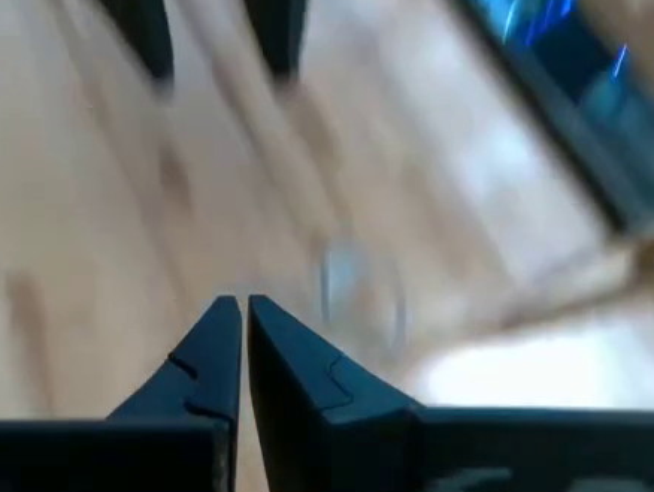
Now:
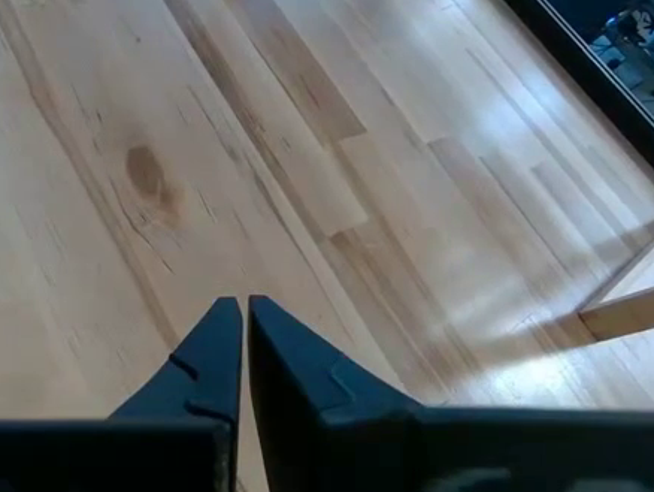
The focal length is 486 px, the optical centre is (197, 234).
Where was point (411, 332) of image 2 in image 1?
[359, 315]
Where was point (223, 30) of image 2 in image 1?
[238, 69]
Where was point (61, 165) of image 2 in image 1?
[111, 167]
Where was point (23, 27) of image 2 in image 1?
[87, 60]
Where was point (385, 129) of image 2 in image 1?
[361, 158]
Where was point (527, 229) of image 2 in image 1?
[470, 248]
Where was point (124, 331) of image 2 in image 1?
[149, 288]
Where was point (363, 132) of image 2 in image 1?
[342, 159]
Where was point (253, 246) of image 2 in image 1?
[245, 239]
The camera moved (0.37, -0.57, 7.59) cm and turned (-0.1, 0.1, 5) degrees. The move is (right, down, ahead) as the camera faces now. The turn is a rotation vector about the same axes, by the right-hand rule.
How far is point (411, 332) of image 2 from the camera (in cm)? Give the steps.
Same point in image 1: (359, 315)
Lens distortion: small
With the camera's turn undone = (359, 315) rotated by (0.1, -0.1, -5) degrees = (364, 300)
Shift in x = 364 − 411 = -47 px
Pixels from centre = 364 − 197 = 167 px
Depth = (focal length × move right − pixels from centre × move ahead) ÷ shift = (486 × 0.37 − 167 × 7.59) ÷ (-47) = (179.82 − 1267.53) ÷ (-47) = -1087.71 ÷ (-47) = 23.1 cm
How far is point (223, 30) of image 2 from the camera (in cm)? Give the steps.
Same point in image 1: (238, 69)
Lens distortion: small
With the camera's turn undone = (238, 69) rotated by (0.1, -0.1, -5) degrees = (223, 65)
Shift in y = 65 − 30 = 35 px
Pixels from centre = 65 − 234 = -169 px
Depth = (focal length × move down − pixels from centre × move ahead) ÷ shift = (486 × (-0.57) − (-169) × 7.59) ÷ 35 = (-277.02 − (-1282.71)) ÷ 35 = 1005.69 ÷ 35 = 28.7 cm
